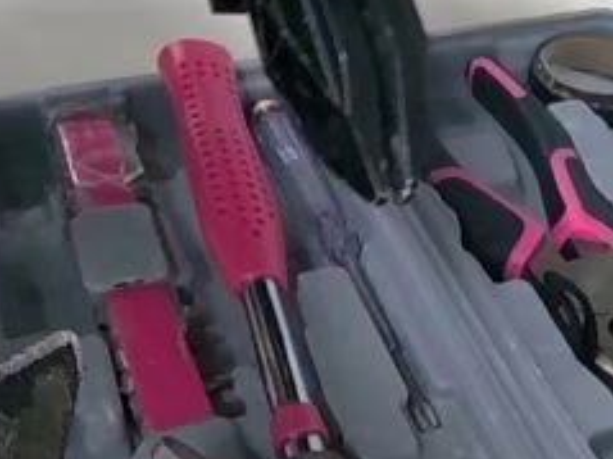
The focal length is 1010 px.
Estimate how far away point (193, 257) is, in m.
0.27
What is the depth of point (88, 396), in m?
0.24
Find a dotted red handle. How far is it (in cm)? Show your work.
Position in the image: (234, 198)
Endpoints: (189, 173), (258, 154)
Size in pixels = sqrt((258 - 189)^2 + (173 - 154)^2) = 72 px
True size: about 2.1 cm
Depth = focal length * true size / size in pixels = 1010 * 2.1 / 72 = 29.5 cm
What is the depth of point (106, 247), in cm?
26.9
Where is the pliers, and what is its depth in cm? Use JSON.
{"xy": [570, 252], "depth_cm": 28.2}
